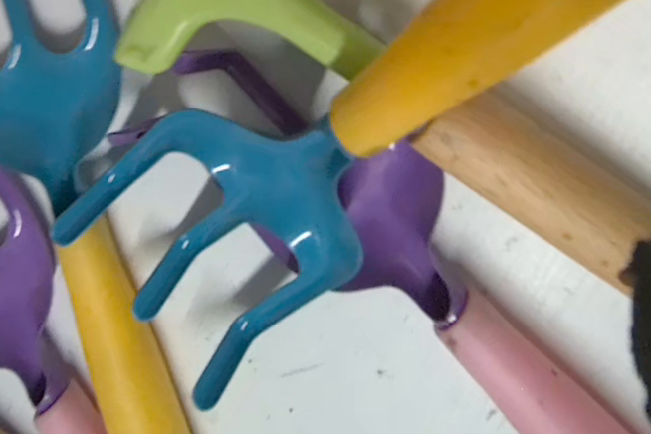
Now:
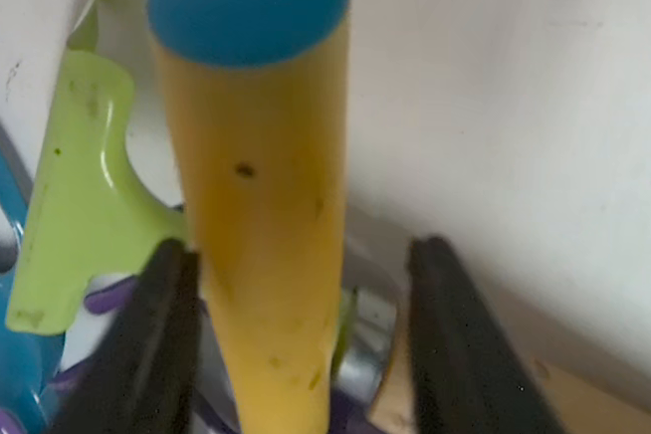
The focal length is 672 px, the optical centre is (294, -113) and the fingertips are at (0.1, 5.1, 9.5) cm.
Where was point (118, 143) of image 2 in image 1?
out of view
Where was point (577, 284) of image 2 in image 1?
[565, 78]
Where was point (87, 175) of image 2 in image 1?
out of view
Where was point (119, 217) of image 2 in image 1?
out of view
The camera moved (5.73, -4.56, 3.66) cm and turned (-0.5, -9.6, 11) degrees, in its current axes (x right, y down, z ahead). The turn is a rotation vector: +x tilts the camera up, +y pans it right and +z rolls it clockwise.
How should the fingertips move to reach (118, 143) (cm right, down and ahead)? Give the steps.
In image 1: out of view, so can't triangulate
Depth by eye ~ 13.6 cm
Right of the camera ~ -3.6 cm
Down from the camera ~ 4.8 cm
From the fingertips = (right, down, depth) - fingertips = (-3.6, 4.8, 13.6) - (0.1, 5.1, 9.5) = (-3.7, -0.3, 4.1) cm
Between the fingers? no
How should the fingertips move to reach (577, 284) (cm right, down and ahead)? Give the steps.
In image 1: (565, 78)
Lens distortion: small
Corrected for the turn = (565, 78) rotated by (0.5, 9.6, -11) degrees = (741, 18)
Parallax in y = 18 - 284 = -266 px
Pixels from centre = 18 - (-113) = 131 px
Depth = (focal length * move down - pixels from centre * move ahead) / parallax = (672 * (-4.56) - 131 * 3.66) / (-266) = (-3064.32 - 479.46) / (-266) = -3543.78 / (-266) = 13.3 cm
Right of the camera ~ 5.6 cm
Down from the camera ~ 7.3 cm
From the fingertips = (right, down, depth) - fingertips = (5.6, 7.3, 13.3) - (0.1, 5.1, 9.5) = (5.5, 2.2, 3.8) cm
Between the fingers? no
